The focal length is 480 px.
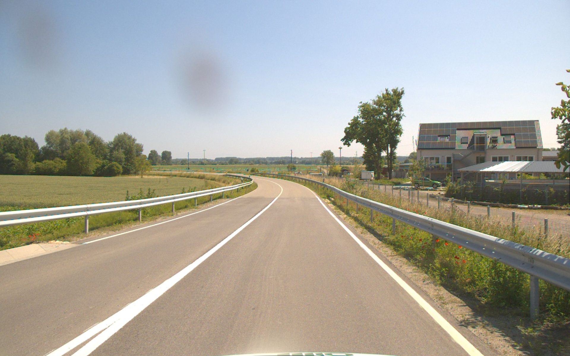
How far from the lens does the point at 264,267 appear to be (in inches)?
321

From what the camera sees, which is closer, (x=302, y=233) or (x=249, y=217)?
(x=302, y=233)

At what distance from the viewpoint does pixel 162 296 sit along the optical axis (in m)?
6.10

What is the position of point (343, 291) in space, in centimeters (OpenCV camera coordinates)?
(73, 151, 655)

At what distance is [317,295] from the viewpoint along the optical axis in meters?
6.29

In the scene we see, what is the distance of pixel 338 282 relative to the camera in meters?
7.12

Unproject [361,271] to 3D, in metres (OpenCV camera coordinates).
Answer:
(1.21, 1.54, 8.04)

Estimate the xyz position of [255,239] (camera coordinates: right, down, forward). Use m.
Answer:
(-0.84, 1.51, 11.80)

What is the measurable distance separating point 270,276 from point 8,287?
12.3 feet

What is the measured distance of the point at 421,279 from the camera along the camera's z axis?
24.7 feet

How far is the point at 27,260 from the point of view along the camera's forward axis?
9.32 meters

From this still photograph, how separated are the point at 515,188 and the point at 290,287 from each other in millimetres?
42417

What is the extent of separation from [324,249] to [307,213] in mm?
10192

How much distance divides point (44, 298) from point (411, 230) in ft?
27.5

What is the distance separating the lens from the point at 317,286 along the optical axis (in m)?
6.87

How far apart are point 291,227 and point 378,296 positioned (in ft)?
28.5

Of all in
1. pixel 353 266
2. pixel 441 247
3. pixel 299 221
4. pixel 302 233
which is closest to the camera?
pixel 353 266

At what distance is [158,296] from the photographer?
6107 mm

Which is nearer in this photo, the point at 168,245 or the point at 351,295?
the point at 351,295

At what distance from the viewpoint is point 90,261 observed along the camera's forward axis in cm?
878

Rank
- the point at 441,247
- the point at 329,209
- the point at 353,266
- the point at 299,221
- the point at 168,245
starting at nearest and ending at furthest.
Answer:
1. the point at 353,266
2. the point at 441,247
3. the point at 168,245
4. the point at 299,221
5. the point at 329,209

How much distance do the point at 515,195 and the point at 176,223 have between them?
1447 inches

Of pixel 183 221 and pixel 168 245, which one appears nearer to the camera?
pixel 168 245
